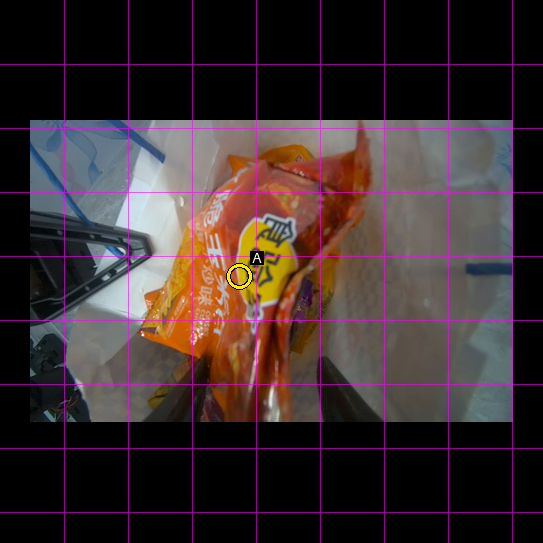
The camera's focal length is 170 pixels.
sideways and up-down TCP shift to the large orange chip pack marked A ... 0.007 m left / 0.054 m up
